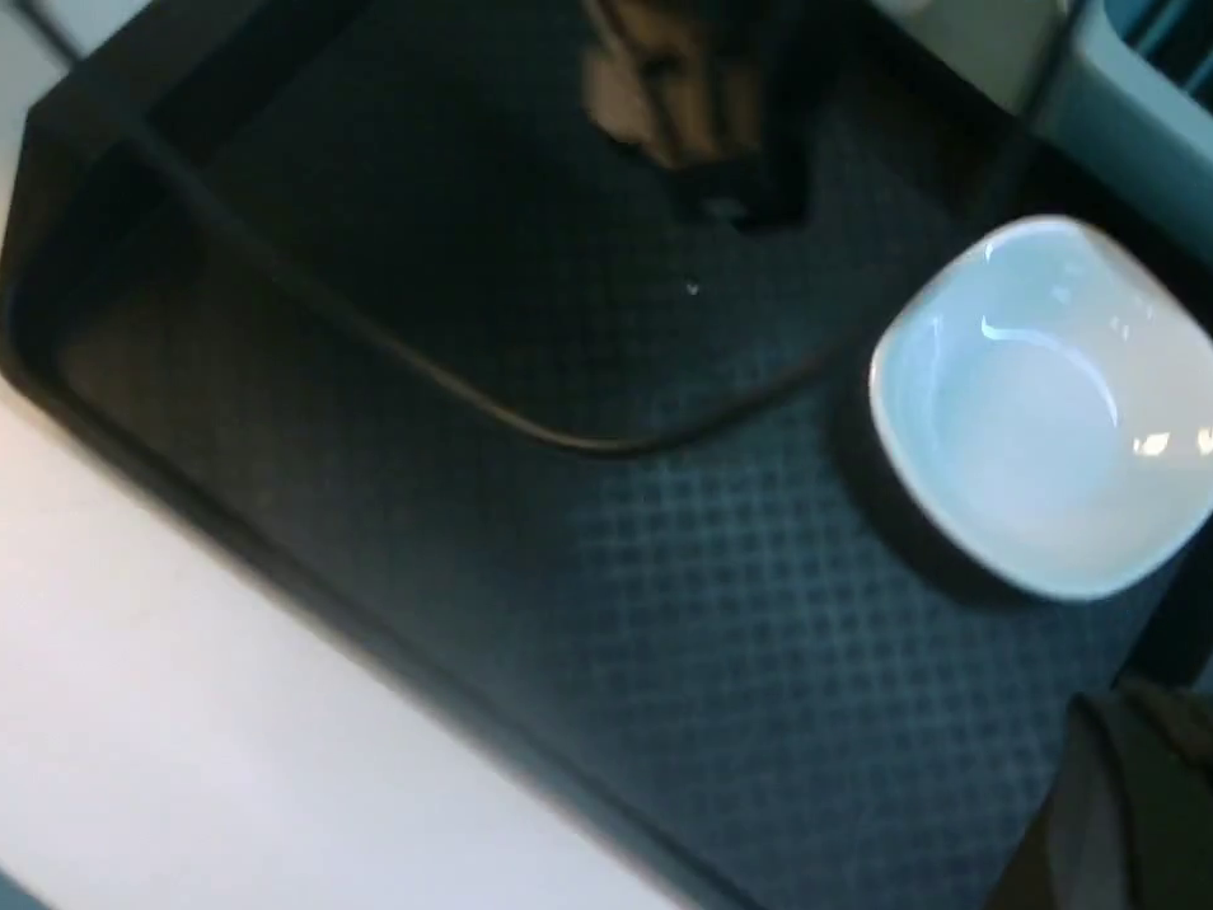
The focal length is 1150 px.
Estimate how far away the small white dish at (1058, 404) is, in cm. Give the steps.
Real size ≈ 12.9 cm
Edges: (927, 285), (1185, 542)
Size in the image = √((1185 - 927)² + (542 - 285)²) = 364 px
Distance = focal length · real size / size in the image = 1150 · 12.9 / 364 = 40.8 cm
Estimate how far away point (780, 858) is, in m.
0.376
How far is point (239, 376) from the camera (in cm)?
37.8
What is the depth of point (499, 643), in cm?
37.6
